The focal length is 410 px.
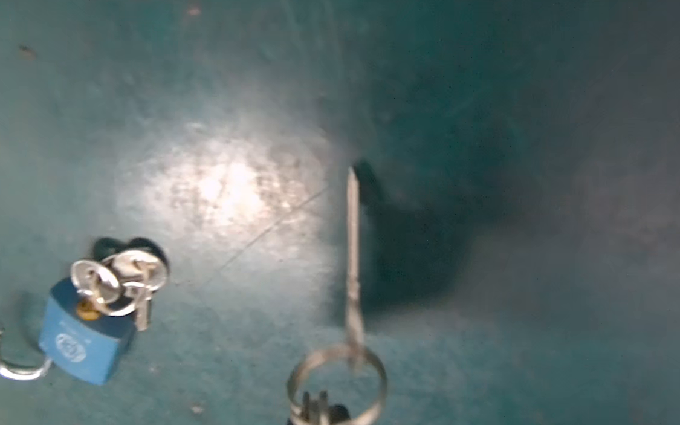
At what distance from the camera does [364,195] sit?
0.093 m

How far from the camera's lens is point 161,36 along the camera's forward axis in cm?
8.2

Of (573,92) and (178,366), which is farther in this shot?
(178,366)

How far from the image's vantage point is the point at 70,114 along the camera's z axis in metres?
0.094

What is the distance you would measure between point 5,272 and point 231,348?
7.6cm

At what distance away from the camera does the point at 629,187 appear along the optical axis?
0.083m

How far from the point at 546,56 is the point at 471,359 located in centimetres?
7.3

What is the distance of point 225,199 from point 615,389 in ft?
0.354

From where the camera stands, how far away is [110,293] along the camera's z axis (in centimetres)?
11.3

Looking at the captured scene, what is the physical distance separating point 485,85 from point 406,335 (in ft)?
0.207

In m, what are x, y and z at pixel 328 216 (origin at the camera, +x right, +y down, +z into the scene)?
(-0.003, 0.001, 0.097)

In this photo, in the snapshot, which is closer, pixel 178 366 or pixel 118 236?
pixel 118 236

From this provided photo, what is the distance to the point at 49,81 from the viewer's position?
0.091 meters

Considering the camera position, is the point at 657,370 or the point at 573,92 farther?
the point at 657,370

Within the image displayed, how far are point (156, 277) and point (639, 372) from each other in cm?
12.6

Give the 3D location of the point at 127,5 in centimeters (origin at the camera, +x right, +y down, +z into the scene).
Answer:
(-4.4, -4.0, 8.0)

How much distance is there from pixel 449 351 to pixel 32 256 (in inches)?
4.91

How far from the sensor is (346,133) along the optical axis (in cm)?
8.6

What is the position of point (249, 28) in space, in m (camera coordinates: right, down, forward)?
(-0.018, -0.034, 0.079)

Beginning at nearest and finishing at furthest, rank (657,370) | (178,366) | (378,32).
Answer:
(378,32), (657,370), (178,366)

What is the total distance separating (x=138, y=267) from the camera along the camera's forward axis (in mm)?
111

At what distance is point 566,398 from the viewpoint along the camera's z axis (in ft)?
0.370

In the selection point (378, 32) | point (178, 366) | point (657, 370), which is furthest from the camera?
point (178, 366)
